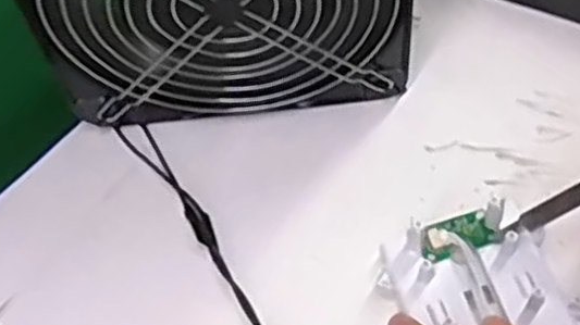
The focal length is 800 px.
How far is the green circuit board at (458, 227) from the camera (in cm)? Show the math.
Edge pixels: (421, 249), (498, 228)
True span ≈ 3.2 cm
Apparent span = sqrt((498 - 421)^2 + (249 - 228)^2) = 80 px
Depth = focal length * true span / apparent span = 800 * 3.2 / 80 = 32.0 cm
